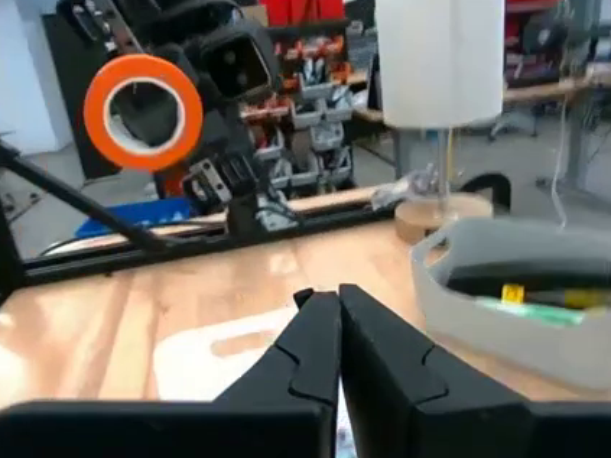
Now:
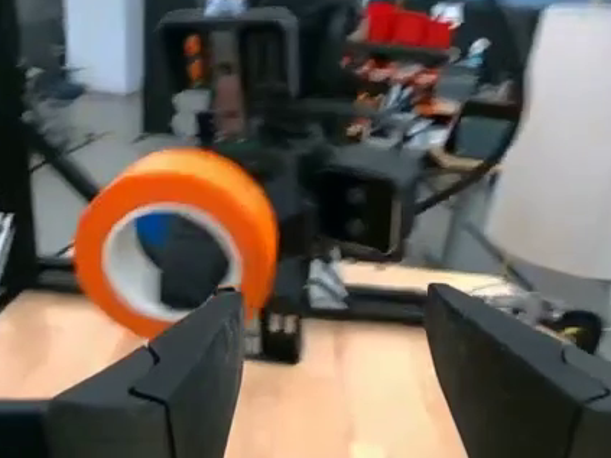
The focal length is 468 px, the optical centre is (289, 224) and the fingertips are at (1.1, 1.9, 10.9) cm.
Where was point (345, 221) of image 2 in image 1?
[235, 79]
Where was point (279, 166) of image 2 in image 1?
[176, 54]
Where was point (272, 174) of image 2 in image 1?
[174, 58]
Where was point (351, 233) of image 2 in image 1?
[241, 85]
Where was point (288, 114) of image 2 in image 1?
[164, 27]
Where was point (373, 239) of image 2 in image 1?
[254, 80]
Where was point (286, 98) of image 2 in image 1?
[156, 14]
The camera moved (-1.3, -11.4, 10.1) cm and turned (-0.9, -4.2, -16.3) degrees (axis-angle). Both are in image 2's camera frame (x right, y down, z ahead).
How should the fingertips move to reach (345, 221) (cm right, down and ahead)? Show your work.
Same point in image 1: (235, 79)
Lens distortion: small
Corrected for the turn = (235, 79) rotated by (0.9, 4.2, 16.3) degrees = (313, 67)
Parallax in y = 67 - 221 = -154 px
Pixels from centre = 67 - 224 = -157 px
Depth = (focal length × move down - pixels from centre × move ahead) / parallax = (468 × (-11.4) - (-157) × 10.1) / (-154) = (-5335.2 - (-1585.7)) / (-154) = -3749.5 / (-154) = 24.3 cm
Right of the camera = (x - centre x) × depth / focal length = (345 - 289) × 24.3 / 468 = 2.9 cm
Down from the camera = (y - centre y) × depth / focal length = (221 - 224) × 24.3 / 468 = -0.2 cm
Offset = (right, down, depth) - fingertips = (2.9, -0.2, 24.3) - (1.1, 1.9, 10.9) = (1.8, -2.1, 13.4) cm
Between the fingers? no
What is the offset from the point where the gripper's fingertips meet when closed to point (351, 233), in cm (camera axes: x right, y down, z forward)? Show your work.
Same point in image 1: (241, 85)
Lens distortion: small
Corrected for the turn = (241, 85) rotated by (0.9, 4.2, 16.3) degrees = (317, 74)
Parallax in y = 74 - 233 = -159 px
Pixels from centre = 74 - 224 = -150 px
Depth = (focal length × move down - pixels from centre × move ahead) / parallax = (468 × (-11.4) - (-150) × 10.1) / (-159) = (-5335.2 - (-1515)) / (-159) = -3820.2 / (-159) = 24.0 cm
Right of the camera = (x - centre x) × depth / focal length = (351 - 289) × 24.0 / 468 = 3.2 cm
Down from the camera = (y - centre y) × depth / focal length = (233 - 224) × 24.0 / 468 = 0.5 cm
Offset = (right, down, depth) - fingertips = (3.2, 0.5, 24.0) - (1.1, 1.9, 10.9) = (2.1, -1.4, 13.1) cm
Between the fingers? no
